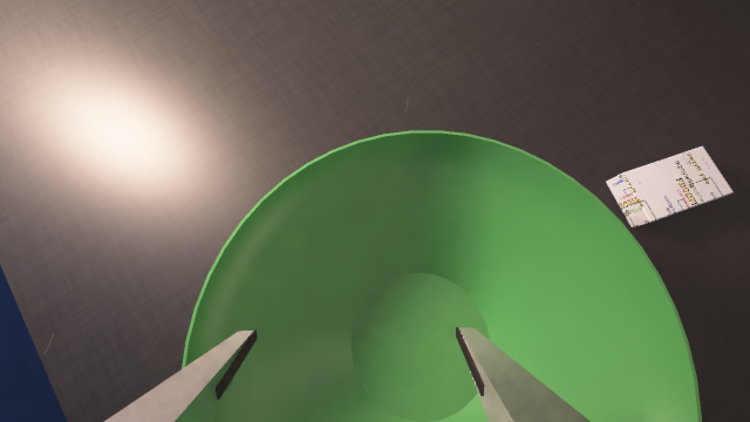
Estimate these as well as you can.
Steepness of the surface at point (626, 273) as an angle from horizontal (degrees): 50
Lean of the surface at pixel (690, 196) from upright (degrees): 90
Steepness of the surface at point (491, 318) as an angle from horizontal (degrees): 29
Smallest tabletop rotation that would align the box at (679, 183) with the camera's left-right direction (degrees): 19
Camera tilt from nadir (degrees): 16
